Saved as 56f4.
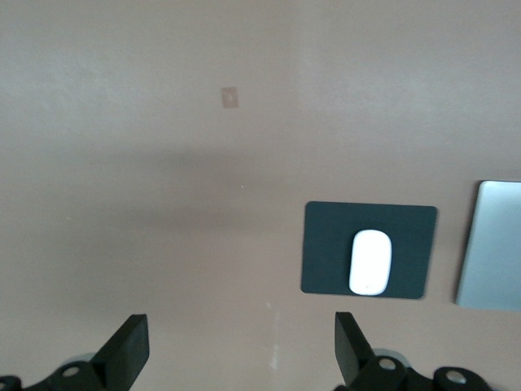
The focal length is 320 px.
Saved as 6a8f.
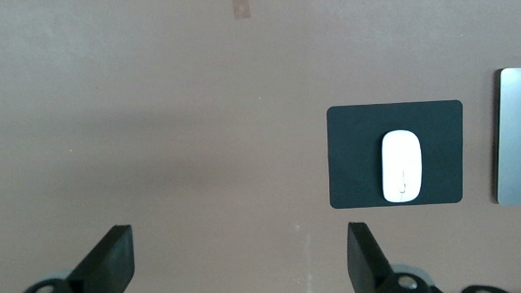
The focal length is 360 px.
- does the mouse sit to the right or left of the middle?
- right
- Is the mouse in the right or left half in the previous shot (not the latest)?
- right
